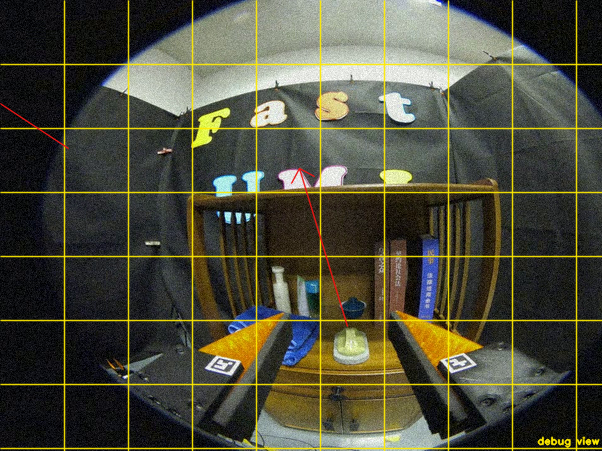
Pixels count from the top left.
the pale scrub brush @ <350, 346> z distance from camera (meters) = 0.332
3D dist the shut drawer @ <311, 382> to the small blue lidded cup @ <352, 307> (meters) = 0.269
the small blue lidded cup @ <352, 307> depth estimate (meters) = 0.510
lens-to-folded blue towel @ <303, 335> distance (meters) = 0.378
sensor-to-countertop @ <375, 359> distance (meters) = 0.313
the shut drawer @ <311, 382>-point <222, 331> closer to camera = shut drawer @ <311, 382>
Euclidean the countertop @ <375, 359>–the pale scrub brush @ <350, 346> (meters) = 0.067
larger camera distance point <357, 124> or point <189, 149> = point <189, 149>
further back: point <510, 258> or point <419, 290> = point <510, 258>
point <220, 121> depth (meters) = 1.131
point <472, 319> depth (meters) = 0.233
